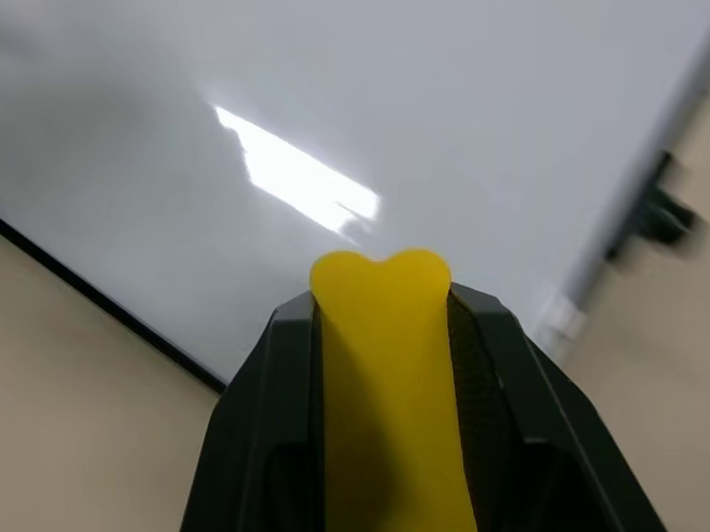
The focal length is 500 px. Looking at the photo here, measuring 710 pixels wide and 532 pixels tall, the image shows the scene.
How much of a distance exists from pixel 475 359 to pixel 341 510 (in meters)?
0.034

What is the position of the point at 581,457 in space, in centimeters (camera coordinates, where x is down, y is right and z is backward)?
(2.4, 2.8, -6.2)

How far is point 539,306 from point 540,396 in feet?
0.293

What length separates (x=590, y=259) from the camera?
15.3 centimetres

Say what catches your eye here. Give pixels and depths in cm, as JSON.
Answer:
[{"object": "eraser", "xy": [385, 387], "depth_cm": 8.7}]

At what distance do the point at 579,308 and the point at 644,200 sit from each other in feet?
0.126

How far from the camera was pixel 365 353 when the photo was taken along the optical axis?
0.088 meters

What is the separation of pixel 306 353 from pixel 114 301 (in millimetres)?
119

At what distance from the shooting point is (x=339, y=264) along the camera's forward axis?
0.092m

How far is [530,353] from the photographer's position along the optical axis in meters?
0.073

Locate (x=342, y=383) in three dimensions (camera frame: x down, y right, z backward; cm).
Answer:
(2.1, -0.2, -8.7)

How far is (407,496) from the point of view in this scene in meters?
0.084

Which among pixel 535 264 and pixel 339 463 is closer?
pixel 339 463

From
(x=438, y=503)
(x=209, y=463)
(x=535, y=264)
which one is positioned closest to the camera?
(x=209, y=463)

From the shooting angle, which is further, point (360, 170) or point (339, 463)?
point (360, 170)

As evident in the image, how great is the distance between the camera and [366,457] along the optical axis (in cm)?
8.5

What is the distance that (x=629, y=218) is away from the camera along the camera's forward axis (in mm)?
153

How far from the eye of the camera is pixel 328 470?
0.276ft
